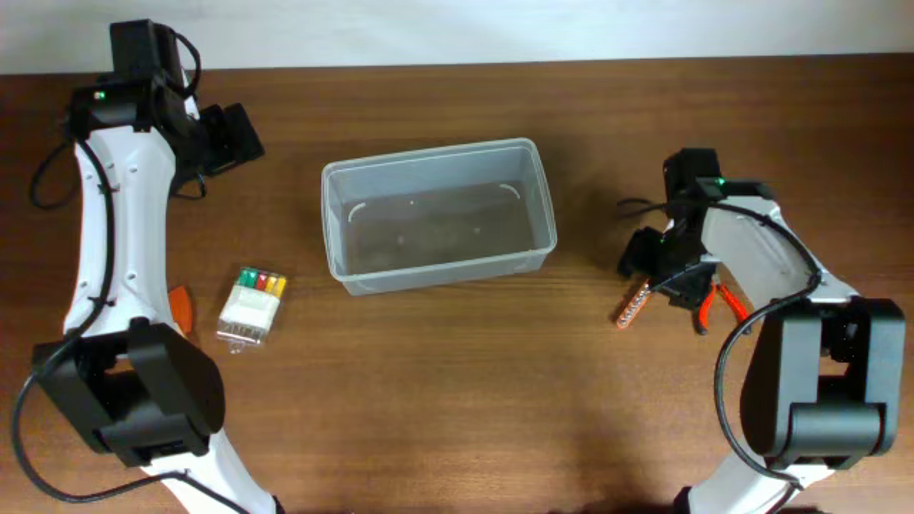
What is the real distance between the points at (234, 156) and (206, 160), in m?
0.031
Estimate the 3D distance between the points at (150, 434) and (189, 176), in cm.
32.5
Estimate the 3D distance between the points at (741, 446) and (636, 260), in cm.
29.9
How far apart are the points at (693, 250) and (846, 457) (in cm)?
28.5
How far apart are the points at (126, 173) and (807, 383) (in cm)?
54.1
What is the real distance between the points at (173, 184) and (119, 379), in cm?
28.2
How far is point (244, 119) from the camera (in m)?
0.749
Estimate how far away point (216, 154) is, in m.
0.726
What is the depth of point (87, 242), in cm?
48.9
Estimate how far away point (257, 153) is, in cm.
74.9
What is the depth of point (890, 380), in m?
0.474
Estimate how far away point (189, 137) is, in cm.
64.3
